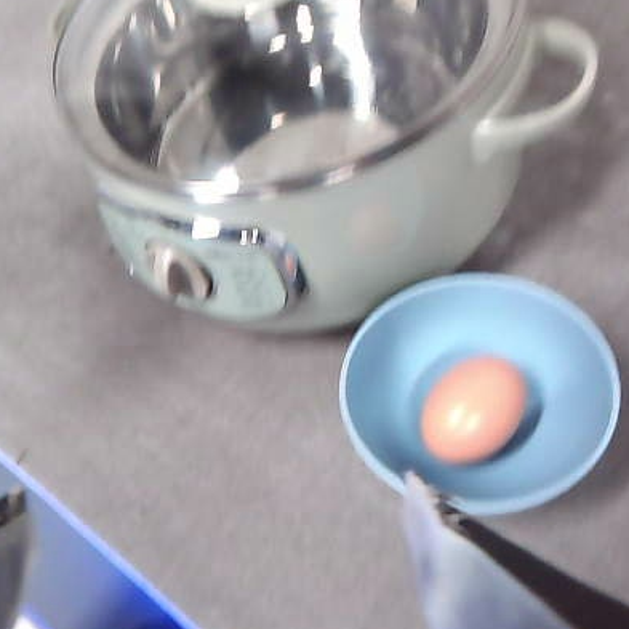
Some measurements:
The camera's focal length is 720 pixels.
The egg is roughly 5.8 centimeters across.
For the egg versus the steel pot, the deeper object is the steel pot.
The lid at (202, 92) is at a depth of 47.5 centimeters.
